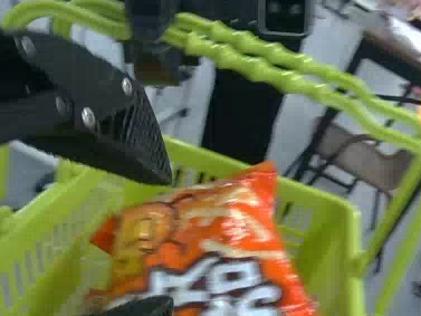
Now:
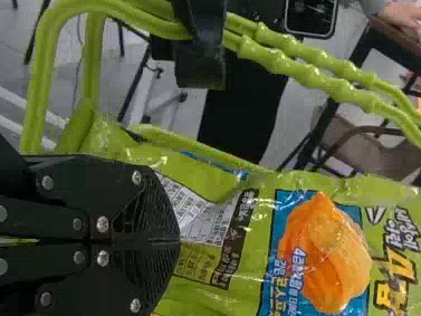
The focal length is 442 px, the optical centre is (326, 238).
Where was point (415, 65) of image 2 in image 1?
[408, 72]
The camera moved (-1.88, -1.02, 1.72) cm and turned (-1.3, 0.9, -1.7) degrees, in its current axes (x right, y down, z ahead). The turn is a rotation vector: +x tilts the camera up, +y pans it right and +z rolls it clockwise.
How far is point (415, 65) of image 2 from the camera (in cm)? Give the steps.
Same point in image 1: (408, 72)
Lens distortion: small
With the camera's turn undone = (408, 72) rotated by (1.3, -0.9, 1.7) degrees = (407, 63)
Shift in x = 407 - 415 = -8 px, too small to triangulate
Estimated depth ≈ 101.2 cm
